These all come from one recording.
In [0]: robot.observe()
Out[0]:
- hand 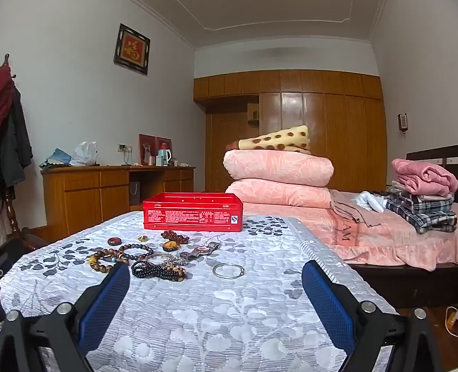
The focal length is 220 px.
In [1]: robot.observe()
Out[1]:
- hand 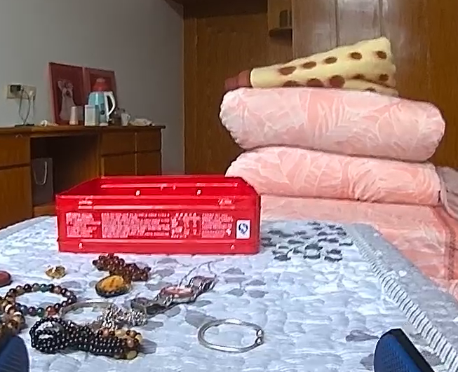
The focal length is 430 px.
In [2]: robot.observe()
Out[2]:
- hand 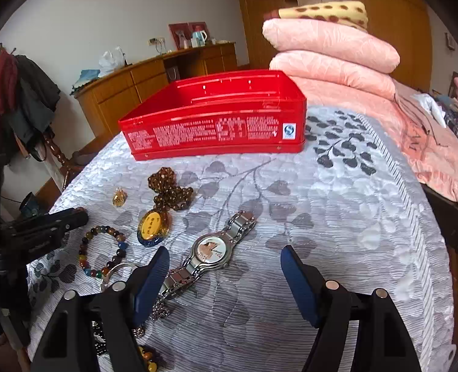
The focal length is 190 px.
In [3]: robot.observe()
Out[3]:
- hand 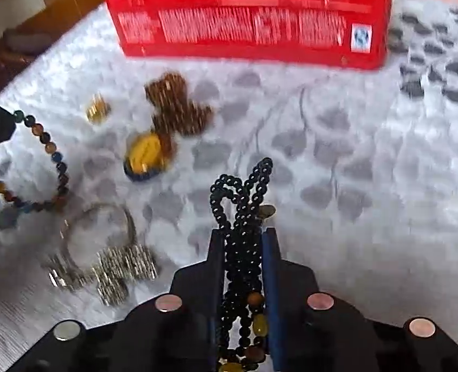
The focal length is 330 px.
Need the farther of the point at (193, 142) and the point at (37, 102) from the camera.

the point at (37, 102)

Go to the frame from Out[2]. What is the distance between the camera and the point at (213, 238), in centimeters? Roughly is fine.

14 cm

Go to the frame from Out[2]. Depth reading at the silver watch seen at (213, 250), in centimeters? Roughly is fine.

13 cm

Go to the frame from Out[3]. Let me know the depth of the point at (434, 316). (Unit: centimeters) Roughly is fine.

13 cm

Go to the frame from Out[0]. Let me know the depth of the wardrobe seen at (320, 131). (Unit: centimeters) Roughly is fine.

335 cm

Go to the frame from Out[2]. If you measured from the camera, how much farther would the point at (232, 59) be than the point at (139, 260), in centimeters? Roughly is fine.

217 cm

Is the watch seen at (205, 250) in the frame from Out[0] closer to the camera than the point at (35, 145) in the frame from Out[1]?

yes

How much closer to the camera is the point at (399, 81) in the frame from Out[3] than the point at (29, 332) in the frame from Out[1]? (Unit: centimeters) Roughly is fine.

5 cm

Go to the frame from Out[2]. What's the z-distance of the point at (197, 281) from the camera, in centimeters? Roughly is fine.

12 cm

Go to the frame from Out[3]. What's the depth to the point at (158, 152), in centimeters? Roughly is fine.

21 cm

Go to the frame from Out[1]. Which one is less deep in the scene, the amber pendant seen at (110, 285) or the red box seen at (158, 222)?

the amber pendant

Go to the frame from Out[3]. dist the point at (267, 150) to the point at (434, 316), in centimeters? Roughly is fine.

14 cm

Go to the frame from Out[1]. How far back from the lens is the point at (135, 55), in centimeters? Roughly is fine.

372 cm

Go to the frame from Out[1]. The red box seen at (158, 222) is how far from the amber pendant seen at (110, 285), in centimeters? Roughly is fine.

13 cm

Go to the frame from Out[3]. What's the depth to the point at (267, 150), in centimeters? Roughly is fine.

21 cm

